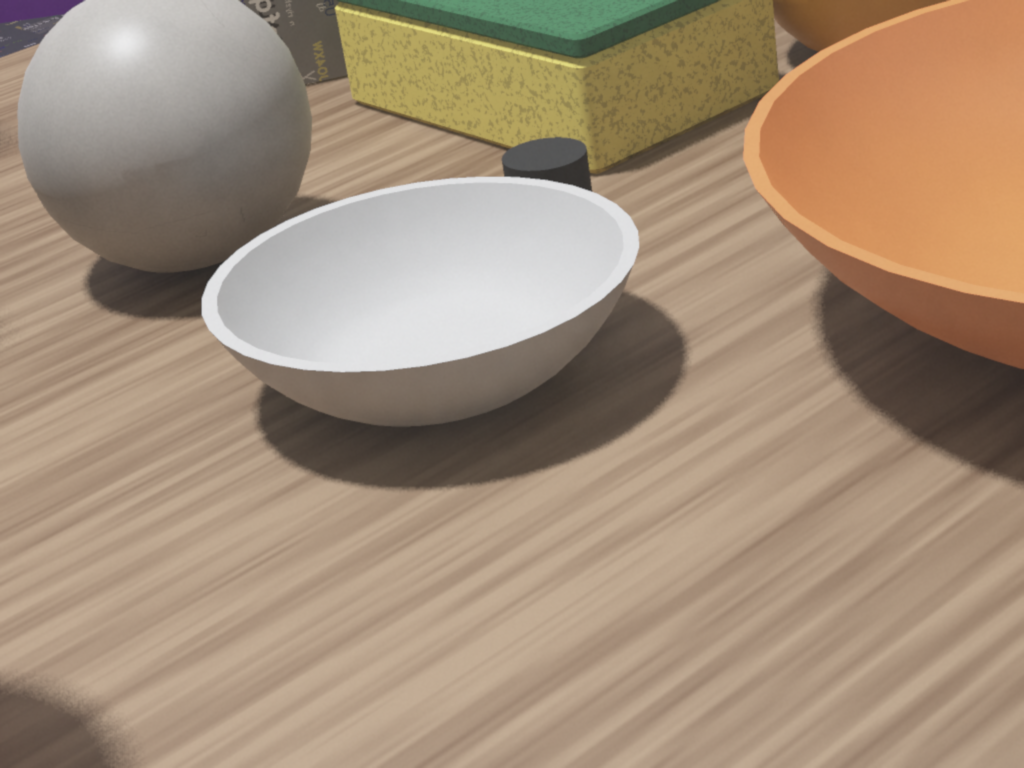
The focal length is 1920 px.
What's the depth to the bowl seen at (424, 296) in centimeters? 40.7 cm
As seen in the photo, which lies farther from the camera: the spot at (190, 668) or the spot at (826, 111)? the spot at (826, 111)
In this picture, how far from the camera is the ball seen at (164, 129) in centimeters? 41.0 cm
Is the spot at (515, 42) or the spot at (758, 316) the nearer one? the spot at (758, 316)
